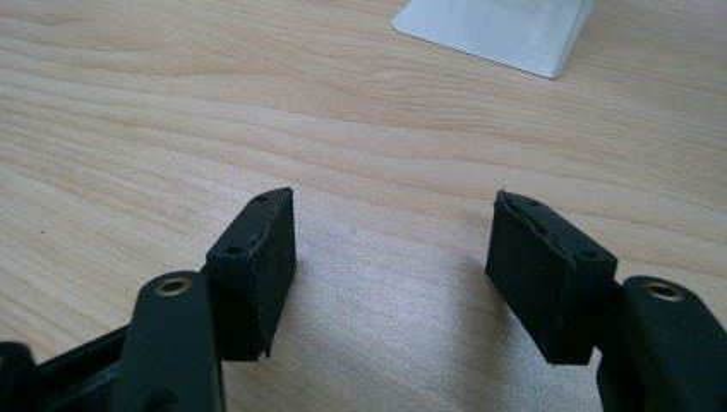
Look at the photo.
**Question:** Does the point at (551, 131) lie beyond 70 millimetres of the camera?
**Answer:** yes

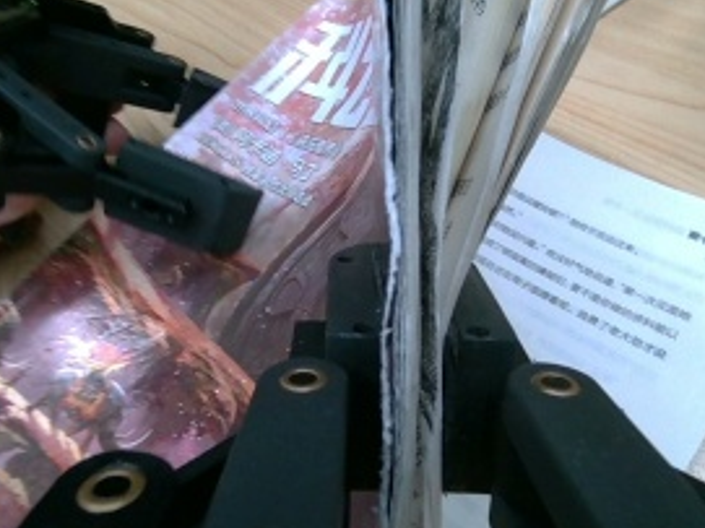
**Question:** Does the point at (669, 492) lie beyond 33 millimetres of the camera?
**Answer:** yes

